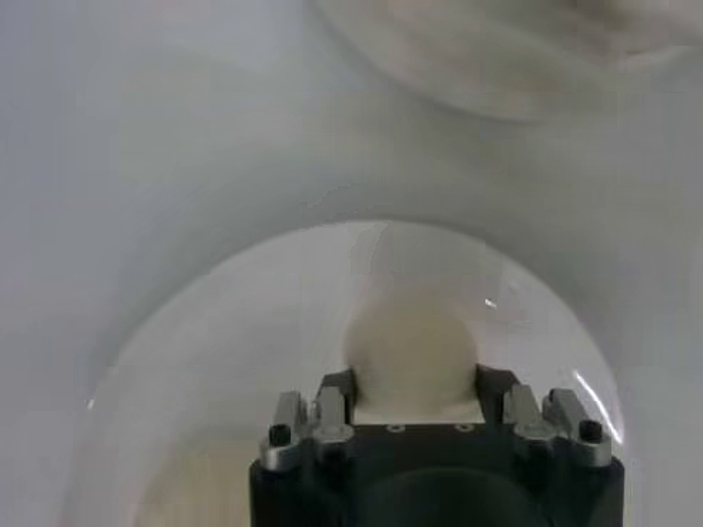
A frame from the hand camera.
the surface at column 613, row 471 camera range (inches): 5.5
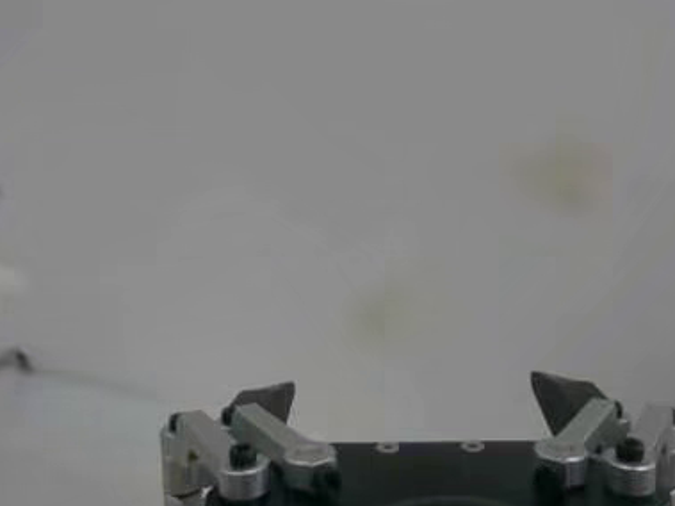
the surface at column 237, row 187 camera range (inches): 24.6
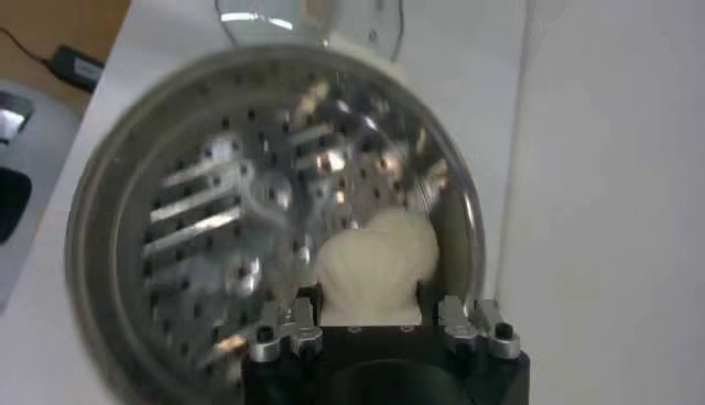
the surface at column 588, row 378 camera range (inches): 16.1
